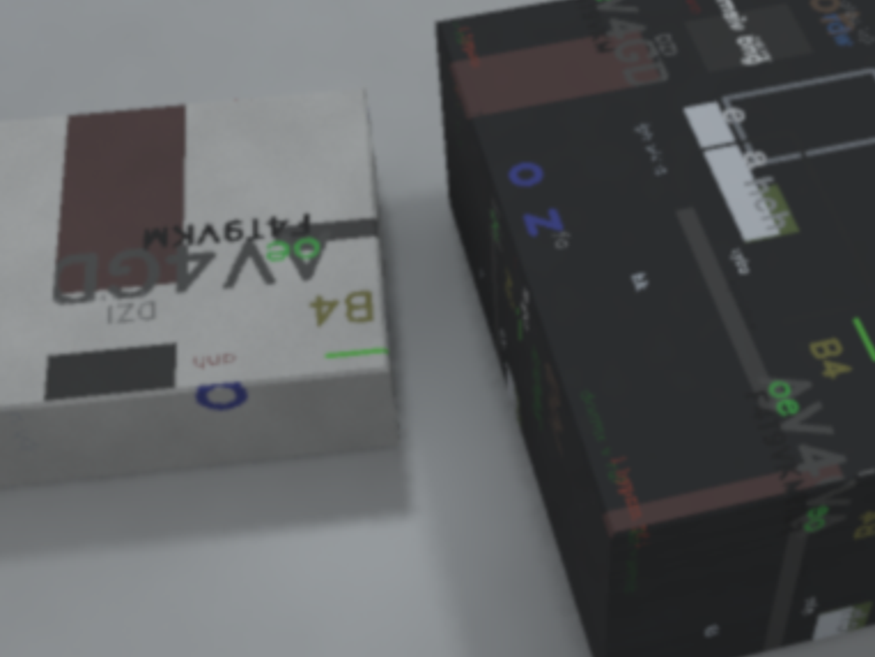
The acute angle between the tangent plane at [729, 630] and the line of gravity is 0°.
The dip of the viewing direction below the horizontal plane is 51°.
